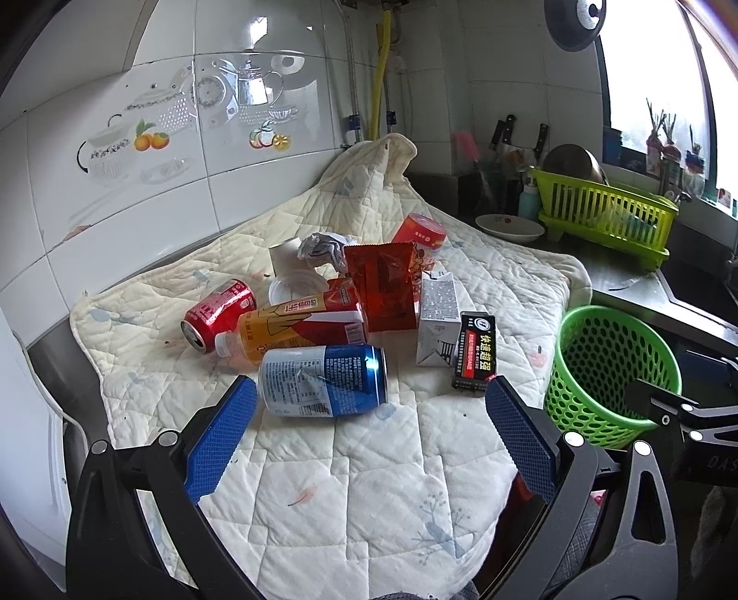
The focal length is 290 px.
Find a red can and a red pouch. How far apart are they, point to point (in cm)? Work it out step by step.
Red can: pixel (213, 315), depth ≈ 33.1 cm
Red pouch: pixel (380, 273), depth ≈ 34.7 cm
Offset in the image plane ≈ 22.3 cm
Depth offset = 34.7 - 33.1 = 1.6 cm
Straight-line distance = sqrt(offset in the image plane^2 + depth offset^2) = sqrt(22.3^2 + 1.6^2) = 22.4 cm
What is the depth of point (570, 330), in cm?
41.7
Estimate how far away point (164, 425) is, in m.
0.23
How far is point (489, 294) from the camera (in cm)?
41.2
